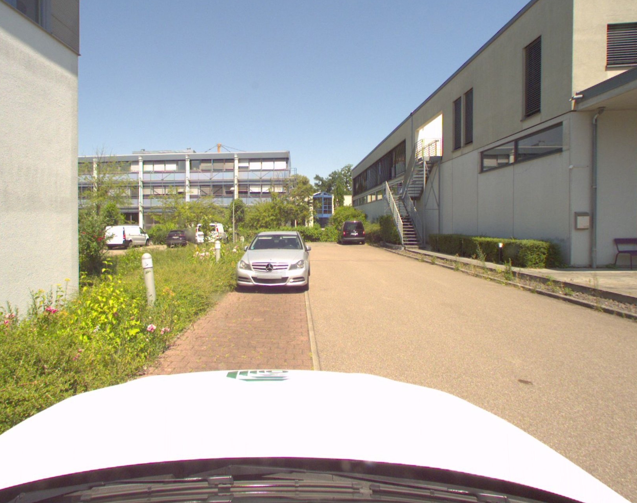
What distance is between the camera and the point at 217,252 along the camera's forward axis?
13.0 m

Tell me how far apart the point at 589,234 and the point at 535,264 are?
174 centimetres

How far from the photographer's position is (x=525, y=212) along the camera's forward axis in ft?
50.5

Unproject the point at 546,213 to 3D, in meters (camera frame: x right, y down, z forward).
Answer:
(7.41, -1.32, 14.22)

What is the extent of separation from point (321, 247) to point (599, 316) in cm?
2081

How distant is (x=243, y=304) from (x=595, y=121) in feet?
39.2

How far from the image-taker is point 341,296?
8.67 metres

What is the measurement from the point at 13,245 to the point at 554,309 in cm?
1097

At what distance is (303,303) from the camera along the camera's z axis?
7.72 metres

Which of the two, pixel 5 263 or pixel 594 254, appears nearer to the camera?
pixel 5 263

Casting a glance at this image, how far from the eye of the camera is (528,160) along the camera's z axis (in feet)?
49.3

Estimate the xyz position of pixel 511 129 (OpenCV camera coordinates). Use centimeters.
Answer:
(727, -470, 1601)

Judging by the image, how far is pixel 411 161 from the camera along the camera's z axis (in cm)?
2534

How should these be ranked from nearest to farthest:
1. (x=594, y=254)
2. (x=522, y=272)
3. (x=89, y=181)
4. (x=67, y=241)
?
(x=67, y=241)
(x=522, y=272)
(x=594, y=254)
(x=89, y=181)

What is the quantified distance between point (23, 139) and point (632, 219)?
16835mm

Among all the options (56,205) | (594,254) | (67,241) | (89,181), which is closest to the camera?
(56,205)

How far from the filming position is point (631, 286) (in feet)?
31.6

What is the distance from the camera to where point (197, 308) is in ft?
21.5

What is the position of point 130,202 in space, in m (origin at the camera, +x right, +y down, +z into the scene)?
(-23.56, -5.95, 43.85)

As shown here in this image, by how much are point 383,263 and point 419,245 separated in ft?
27.3

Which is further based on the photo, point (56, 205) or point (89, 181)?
point (89, 181)

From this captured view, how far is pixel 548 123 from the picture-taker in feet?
45.7

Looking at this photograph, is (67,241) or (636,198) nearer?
(67,241)
